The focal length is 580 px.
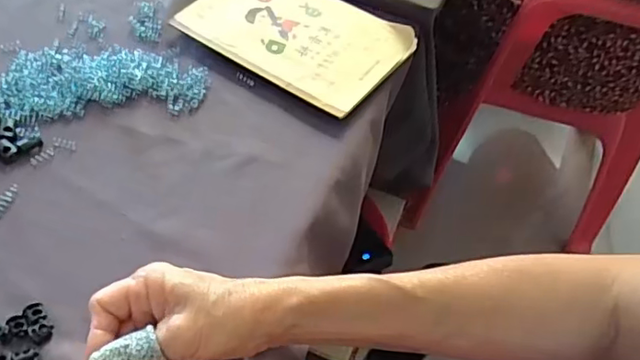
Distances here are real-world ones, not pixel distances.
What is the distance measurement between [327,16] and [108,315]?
0.39 meters

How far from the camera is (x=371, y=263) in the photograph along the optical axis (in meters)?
0.84

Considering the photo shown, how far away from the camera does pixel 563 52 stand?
0.80 m

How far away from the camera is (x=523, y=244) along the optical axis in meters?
1.72

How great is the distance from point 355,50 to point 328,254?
220 mm

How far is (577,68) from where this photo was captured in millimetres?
802

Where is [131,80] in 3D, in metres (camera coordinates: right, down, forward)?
(-0.175, -0.093, 0.518)

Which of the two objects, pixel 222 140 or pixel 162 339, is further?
pixel 222 140

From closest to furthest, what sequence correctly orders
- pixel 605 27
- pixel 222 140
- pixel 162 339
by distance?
pixel 162 339 < pixel 222 140 < pixel 605 27

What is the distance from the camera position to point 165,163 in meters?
0.47

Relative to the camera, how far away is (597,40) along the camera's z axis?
0.77 m

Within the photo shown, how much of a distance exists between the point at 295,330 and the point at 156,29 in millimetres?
367

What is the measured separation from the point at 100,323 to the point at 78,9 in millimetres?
391

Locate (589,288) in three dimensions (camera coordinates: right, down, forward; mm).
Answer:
(161, 66, 370)

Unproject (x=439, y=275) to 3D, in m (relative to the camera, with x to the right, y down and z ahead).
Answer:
(0.073, 0.060, 0.375)

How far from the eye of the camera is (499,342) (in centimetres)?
36.6

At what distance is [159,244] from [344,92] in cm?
22.2

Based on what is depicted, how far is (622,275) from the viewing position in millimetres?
374

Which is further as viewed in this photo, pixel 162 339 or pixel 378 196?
pixel 378 196

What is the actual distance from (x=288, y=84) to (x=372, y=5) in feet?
0.53

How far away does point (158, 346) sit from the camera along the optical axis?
0.32 m

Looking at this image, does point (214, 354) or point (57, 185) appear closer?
point (214, 354)

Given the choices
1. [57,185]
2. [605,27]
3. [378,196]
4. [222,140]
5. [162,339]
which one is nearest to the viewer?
[162,339]
